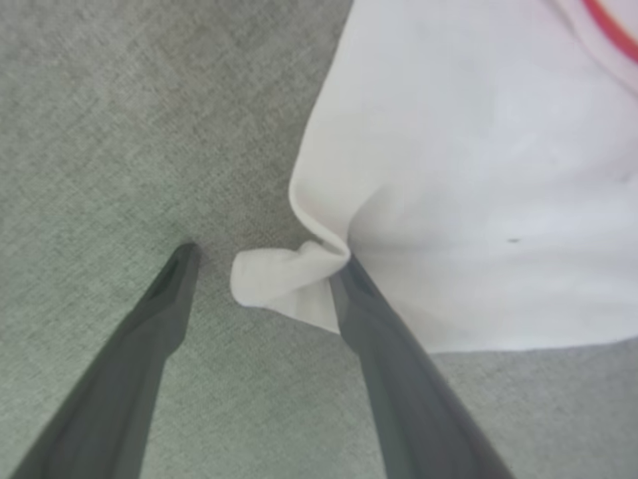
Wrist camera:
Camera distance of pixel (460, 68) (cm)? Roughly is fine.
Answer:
Approximately 8 centimeters
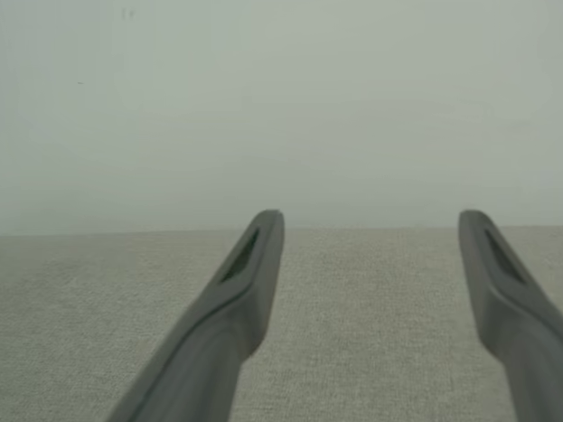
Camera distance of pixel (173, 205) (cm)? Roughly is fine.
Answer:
Approximately 78 centimeters
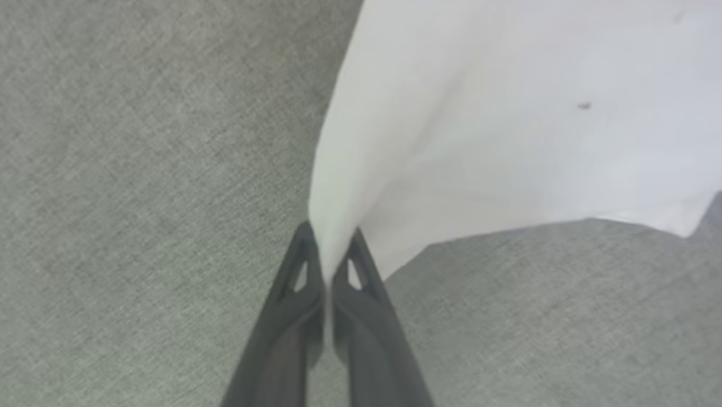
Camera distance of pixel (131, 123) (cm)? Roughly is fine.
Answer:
Approximately 13 centimeters
